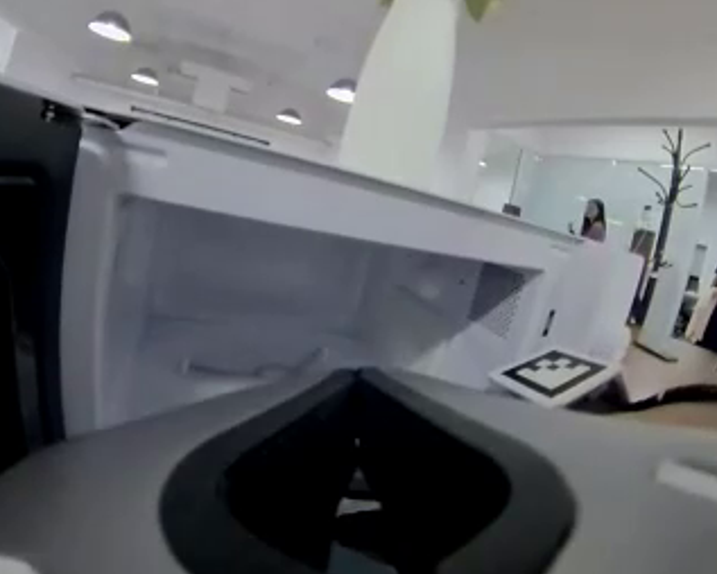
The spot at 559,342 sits 10.8in from the camera.
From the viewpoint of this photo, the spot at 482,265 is 12.0in away.
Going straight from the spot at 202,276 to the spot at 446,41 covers 14.7in.
